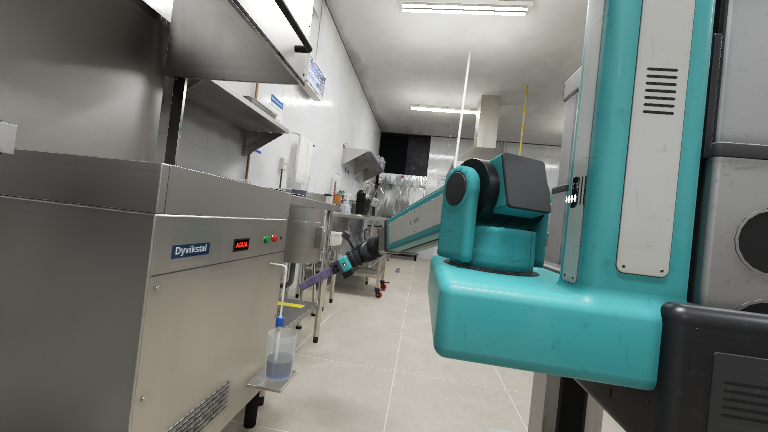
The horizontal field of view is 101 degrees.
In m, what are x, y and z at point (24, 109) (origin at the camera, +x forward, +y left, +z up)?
(0.871, 0.988, 0.293)

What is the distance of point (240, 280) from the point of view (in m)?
0.94

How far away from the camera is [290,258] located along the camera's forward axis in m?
2.21

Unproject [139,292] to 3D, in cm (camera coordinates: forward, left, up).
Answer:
(61.5, 47.5, -14.9)

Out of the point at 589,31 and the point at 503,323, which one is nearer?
the point at 503,323

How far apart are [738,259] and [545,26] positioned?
151.66 inches

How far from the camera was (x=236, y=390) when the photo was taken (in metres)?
0.99

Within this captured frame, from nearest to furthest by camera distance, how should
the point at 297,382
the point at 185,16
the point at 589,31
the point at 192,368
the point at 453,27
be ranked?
the point at 589,31 < the point at 192,368 < the point at 185,16 < the point at 297,382 < the point at 453,27

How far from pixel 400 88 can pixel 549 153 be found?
4304 mm

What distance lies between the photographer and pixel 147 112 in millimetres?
1248

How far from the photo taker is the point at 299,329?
220.0 centimetres

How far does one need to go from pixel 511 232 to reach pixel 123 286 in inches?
28.72

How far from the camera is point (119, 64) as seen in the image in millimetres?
1117

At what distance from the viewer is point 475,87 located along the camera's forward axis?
4.92 m

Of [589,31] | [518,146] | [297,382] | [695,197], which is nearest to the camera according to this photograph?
[695,197]

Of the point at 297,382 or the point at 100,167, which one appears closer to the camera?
the point at 100,167

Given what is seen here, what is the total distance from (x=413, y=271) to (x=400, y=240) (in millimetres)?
4781

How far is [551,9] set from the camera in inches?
120.88

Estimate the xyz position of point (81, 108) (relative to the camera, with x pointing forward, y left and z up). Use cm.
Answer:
(101.2, 96.6, 34.3)

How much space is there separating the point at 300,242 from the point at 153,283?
5.268 ft

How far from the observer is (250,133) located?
2.15m

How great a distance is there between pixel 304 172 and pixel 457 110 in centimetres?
378.4

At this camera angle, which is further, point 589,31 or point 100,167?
point 100,167
